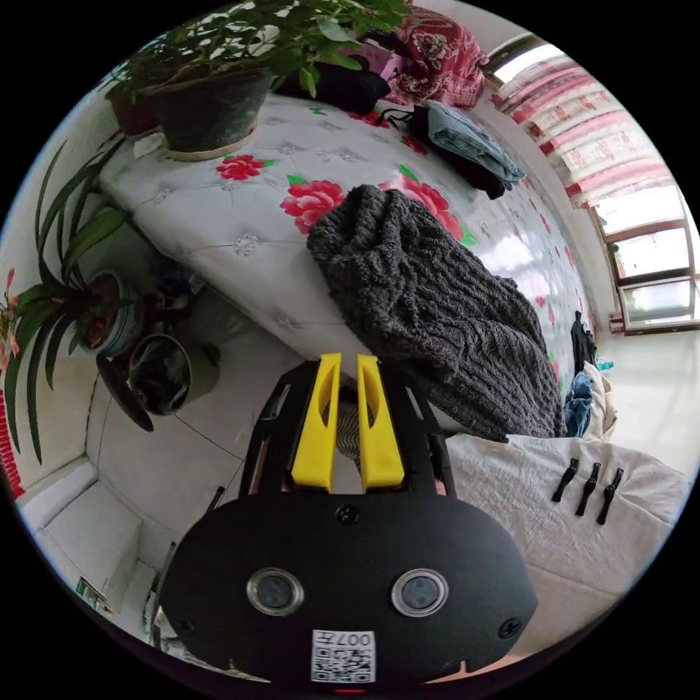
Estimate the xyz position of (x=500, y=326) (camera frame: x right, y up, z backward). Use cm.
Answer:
(23.6, 4.7, -27.6)

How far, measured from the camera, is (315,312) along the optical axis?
241 millimetres

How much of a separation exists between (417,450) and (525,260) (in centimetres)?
76.0

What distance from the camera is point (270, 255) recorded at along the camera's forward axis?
0.22 metres

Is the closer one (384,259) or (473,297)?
(384,259)

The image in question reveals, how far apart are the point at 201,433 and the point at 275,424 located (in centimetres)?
106.9

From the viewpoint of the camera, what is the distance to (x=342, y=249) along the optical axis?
19.9 cm

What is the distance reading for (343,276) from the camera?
198mm

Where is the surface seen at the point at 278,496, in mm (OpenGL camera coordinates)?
(-22, -41, -49)

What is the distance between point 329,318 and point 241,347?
832 mm

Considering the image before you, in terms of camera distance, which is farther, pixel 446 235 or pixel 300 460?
pixel 446 235

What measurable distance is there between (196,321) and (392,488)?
42.36 inches

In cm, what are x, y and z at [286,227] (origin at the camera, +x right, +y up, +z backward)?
(-8.4, 16.2, -22.3)

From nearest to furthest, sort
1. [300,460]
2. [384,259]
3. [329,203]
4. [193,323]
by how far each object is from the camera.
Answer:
[300,460] < [384,259] < [329,203] < [193,323]

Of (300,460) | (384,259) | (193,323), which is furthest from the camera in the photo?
(193,323)

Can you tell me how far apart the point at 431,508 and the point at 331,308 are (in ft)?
0.74

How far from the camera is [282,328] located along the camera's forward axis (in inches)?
10.45

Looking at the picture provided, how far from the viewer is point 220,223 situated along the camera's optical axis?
19.5 cm

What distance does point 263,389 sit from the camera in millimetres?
936

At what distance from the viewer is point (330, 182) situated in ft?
0.83

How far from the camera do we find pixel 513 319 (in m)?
0.31

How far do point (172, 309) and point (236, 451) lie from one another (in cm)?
72.1

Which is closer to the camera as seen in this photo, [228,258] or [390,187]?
[228,258]
